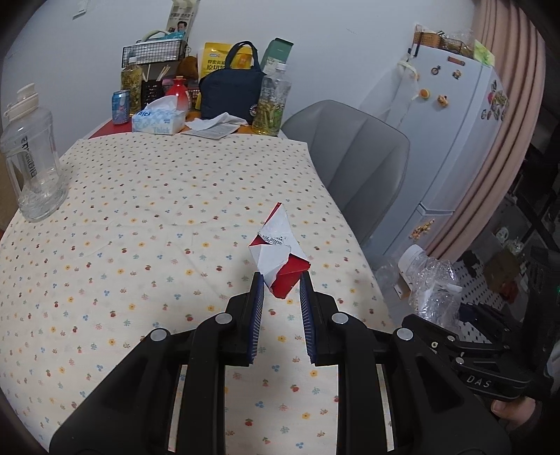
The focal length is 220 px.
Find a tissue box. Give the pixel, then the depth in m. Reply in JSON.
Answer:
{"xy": [159, 121], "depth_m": 0.444}

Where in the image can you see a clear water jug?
[32, 161]

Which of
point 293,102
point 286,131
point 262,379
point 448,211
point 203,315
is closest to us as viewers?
point 262,379

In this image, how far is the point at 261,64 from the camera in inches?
29.61

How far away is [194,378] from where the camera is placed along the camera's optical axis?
0.158ft

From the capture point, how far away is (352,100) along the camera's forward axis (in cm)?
99.2

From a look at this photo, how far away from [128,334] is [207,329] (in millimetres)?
161

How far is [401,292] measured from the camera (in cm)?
120.4

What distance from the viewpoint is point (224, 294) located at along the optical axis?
0.221 m

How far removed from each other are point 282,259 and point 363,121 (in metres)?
0.719

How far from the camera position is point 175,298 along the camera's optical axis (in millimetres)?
201

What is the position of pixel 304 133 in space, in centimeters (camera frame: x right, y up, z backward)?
(8.8, 32.4, -72.3)

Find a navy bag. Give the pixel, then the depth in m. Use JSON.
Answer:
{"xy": [233, 95], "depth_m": 0.571}

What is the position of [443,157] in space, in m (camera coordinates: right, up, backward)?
(0.778, 0.318, -0.770)

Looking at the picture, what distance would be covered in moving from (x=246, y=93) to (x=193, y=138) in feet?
0.787

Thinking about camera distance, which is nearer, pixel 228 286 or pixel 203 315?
pixel 203 315

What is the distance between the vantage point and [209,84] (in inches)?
21.49

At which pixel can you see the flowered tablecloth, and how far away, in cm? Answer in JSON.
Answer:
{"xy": [140, 217], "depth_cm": 26.4}

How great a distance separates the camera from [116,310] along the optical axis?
16.5 cm

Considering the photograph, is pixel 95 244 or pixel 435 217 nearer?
pixel 95 244

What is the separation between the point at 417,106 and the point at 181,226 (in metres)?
1.205
